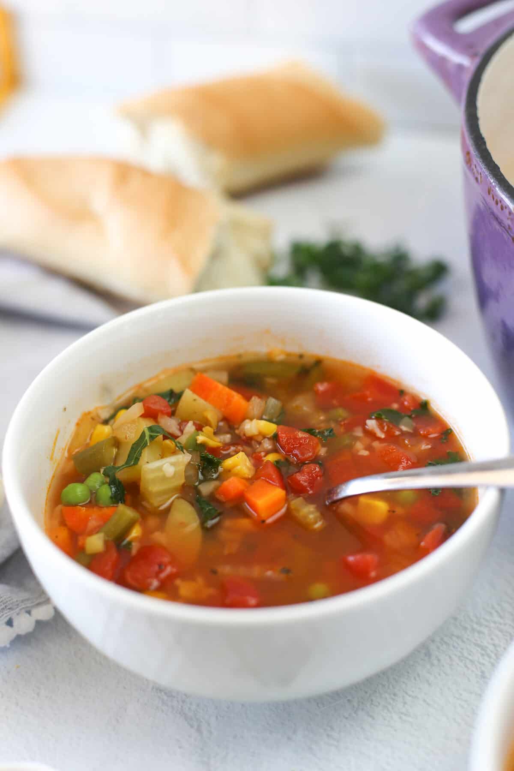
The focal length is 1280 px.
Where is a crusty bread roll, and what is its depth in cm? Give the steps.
Pixel: (247, 127)
Edges: (129, 136), (379, 118)
Size in the image = sqrt((379 - 129)^2 + (136 - 118)^2) = 251 px
Physical size ≈ 12.9 cm
Distance from the camera = focal length * physical size / size in the image = 1280 * 12.9 / 251 = 65.8 cm
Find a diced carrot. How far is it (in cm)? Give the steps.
Pixel: (220, 397)
Edges: (193, 378), (245, 416)
Size in the image = sqrt((245 - 193)^2 + (416 - 378)^2) = 64 px
Physical size ≈ 2.0 cm
Distance from the camera = focal length * physical size / size in the image = 1280 * 2.0 / 64 = 40.0 cm
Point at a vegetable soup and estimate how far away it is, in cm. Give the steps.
Pixel: (253, 483)
Edges: (49, 499), (465, 455)
Size in the image = sqrt((465 - 49)^2 + (499 - 455)^2) = 418 px
Physical size ≈ 12.3 cm
Distance from the camera = focal length * physical size / size in the image = 1280 * 12.3 / 418 = 37.7 cm
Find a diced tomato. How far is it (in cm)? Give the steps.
Pixel: (150, 568)
Edges: (125, 581), (173, 557)
Size in the image = sqrt((173 - 125)^2 + (581 - 557)^2) = 54 px
Physical size ≈ 1.5 cm
Distance from the camera = focal length * physical size / size in the image = 1280 * 1.5 / 54 = 35.6 cm
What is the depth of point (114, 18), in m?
0.80
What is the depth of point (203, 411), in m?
0.40
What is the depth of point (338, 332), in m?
0.42
